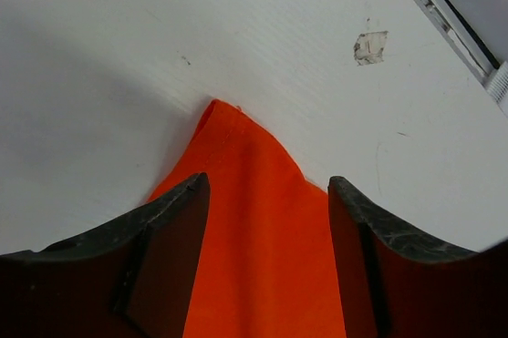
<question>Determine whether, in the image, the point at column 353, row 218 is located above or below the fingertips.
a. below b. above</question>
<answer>a. below</answer>
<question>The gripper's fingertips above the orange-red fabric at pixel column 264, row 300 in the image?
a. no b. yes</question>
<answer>b. yes</answer>
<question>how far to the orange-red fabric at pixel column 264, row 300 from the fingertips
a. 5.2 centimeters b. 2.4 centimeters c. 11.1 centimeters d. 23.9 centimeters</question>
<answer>c. 11.1 centimeters</answer>
